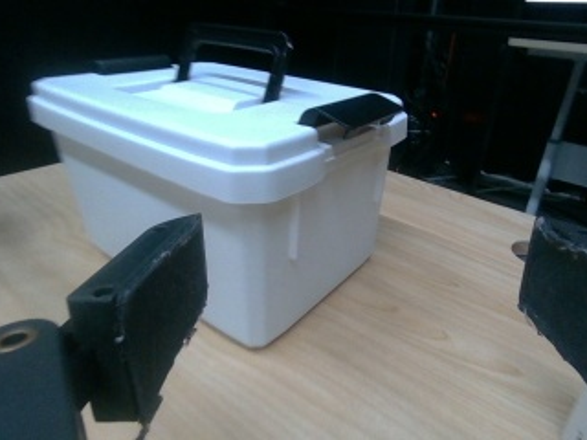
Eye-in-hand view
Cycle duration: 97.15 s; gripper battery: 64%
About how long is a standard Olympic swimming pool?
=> 50 metres
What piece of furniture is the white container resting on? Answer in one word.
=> Table
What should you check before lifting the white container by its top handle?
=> That the lid latches are closed.
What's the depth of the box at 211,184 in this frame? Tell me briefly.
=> 0.202 m or so.
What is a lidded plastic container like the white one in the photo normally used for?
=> It is normally used for storing and carrying things.
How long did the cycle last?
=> The cycle lasted 97.15 s.
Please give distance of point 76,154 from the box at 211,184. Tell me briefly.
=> Somewhere around 0.169 m.
